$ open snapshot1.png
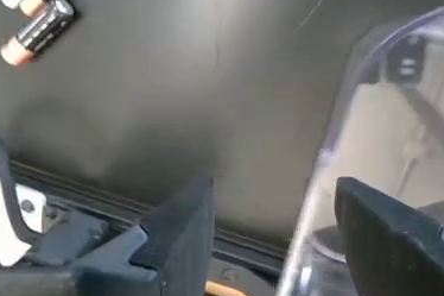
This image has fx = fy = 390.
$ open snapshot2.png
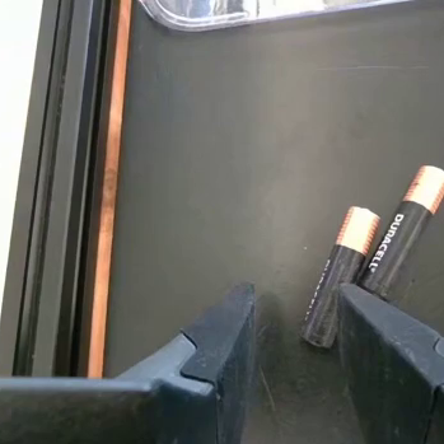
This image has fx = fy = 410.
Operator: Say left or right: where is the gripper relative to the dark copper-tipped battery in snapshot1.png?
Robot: right
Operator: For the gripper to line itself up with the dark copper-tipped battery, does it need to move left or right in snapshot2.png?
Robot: right
